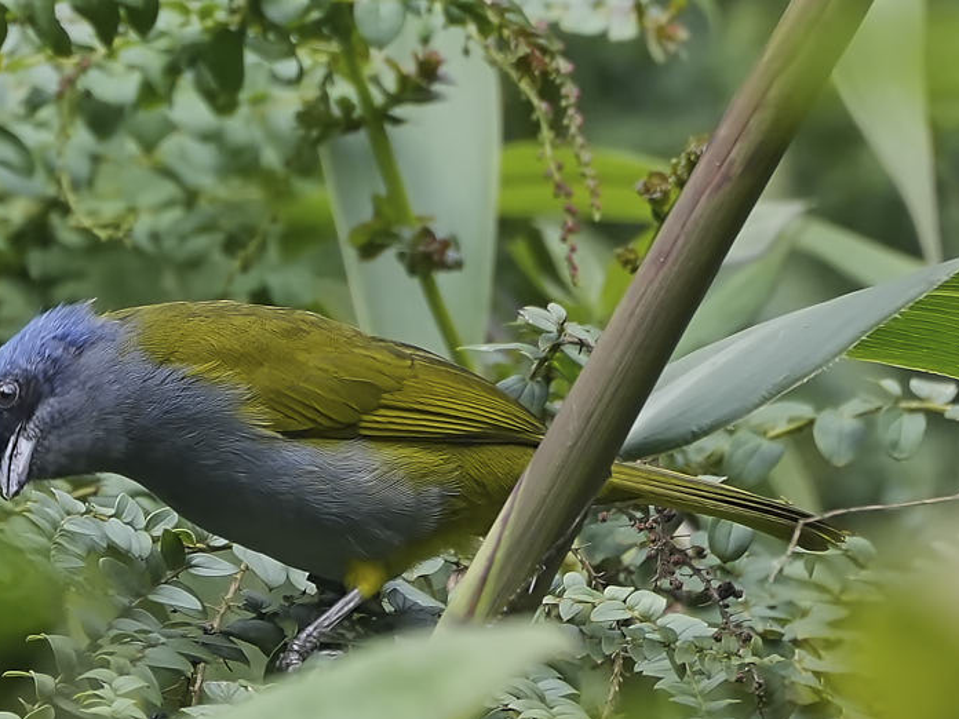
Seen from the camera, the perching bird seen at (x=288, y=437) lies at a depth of 534 millimeters.
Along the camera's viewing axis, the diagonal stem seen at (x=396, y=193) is 533 millimeters out.
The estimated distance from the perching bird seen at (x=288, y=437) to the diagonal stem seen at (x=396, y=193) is 56 millimeters.
